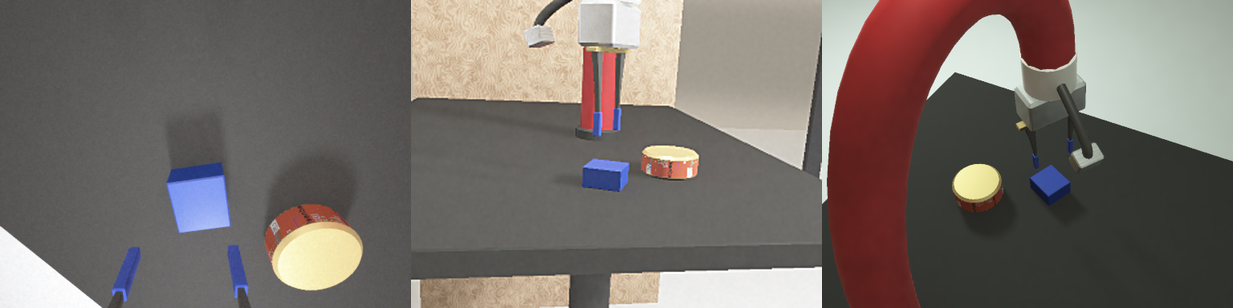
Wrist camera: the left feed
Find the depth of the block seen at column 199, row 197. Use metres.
0.175m.
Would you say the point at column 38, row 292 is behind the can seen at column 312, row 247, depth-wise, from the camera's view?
Yes.
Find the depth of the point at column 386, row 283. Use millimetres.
254mm.
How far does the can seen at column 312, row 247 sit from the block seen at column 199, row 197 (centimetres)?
11.3cm.
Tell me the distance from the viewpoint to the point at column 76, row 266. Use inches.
9.5in.
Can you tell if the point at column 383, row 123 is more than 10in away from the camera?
No.
